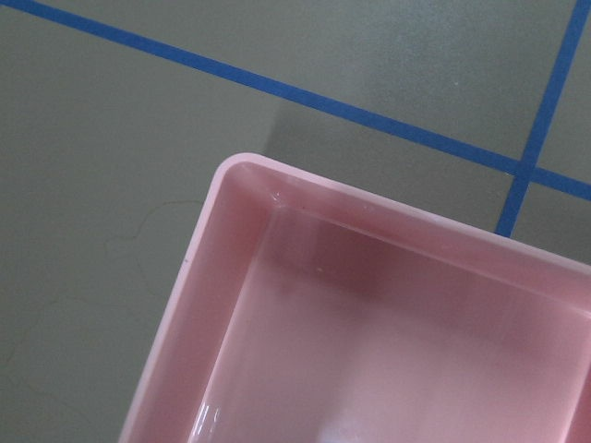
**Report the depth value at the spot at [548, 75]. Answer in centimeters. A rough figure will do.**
28 cm

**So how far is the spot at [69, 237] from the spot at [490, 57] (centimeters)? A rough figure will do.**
31 cm

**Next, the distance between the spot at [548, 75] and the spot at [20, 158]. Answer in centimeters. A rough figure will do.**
37 cm

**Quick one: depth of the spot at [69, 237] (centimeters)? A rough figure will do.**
30 cm

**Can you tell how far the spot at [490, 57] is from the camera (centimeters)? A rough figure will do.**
28 cm

